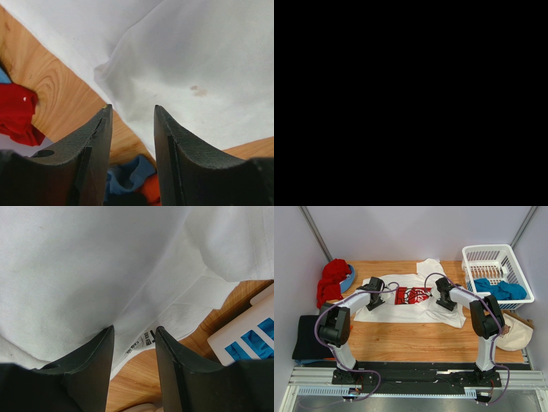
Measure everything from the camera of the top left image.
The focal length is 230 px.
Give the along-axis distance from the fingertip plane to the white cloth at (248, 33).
around 0.022 metres
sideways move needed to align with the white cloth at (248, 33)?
right by 0.065 metres
